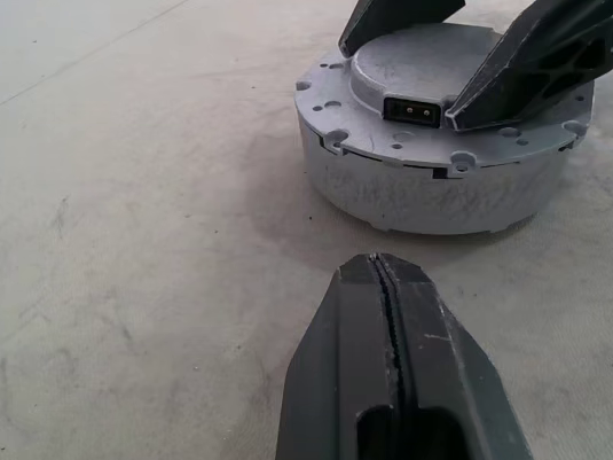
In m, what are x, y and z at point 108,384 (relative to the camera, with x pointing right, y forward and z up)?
(-0.043, 0.101, -0.034)

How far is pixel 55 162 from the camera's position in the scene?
6.87 inches

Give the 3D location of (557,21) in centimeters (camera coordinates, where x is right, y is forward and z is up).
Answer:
(5.5, 9.6, 4.6)

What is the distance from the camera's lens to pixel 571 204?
124mm

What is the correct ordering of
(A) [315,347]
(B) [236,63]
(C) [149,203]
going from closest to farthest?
(A) [315,347]
(C) [149,203]
(B) [236,63]

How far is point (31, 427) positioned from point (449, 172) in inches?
4.18

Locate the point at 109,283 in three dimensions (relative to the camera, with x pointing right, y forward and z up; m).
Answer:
(-0.053, 0.123, -0.014)

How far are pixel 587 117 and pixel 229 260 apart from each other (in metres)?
0.10

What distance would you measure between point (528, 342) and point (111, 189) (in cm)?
13.5

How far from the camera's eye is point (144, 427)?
92mm

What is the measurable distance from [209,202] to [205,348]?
5.6 cm

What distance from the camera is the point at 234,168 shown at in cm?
16.0

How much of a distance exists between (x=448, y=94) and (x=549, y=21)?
0.094 feet

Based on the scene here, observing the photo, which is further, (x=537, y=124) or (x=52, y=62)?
(x=52, y=62)

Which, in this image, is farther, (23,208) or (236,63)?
(236,63)

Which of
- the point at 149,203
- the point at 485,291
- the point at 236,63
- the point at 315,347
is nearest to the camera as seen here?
the point at 315,347

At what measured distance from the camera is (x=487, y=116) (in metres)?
0.11

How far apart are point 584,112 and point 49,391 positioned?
5.71 inches

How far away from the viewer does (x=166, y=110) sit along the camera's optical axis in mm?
199

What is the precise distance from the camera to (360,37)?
15.3 centimetres

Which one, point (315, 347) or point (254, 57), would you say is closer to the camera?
point (315, 347)

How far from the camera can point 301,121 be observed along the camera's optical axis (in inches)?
5.18

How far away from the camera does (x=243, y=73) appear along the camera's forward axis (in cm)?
22.1
